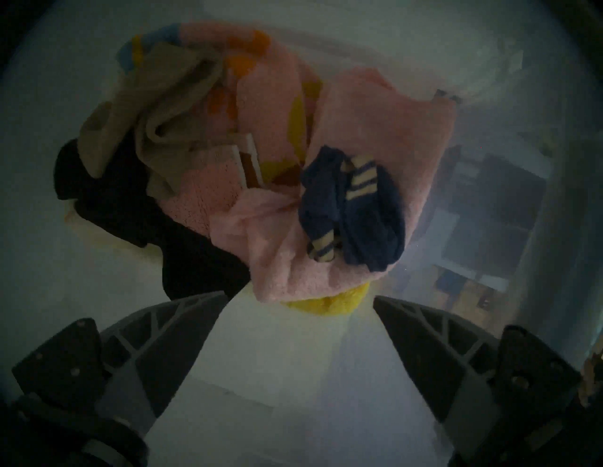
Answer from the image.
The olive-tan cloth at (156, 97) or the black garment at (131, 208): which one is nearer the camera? It looks like the olive-tan cloth is nearer.
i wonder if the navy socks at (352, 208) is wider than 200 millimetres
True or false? false
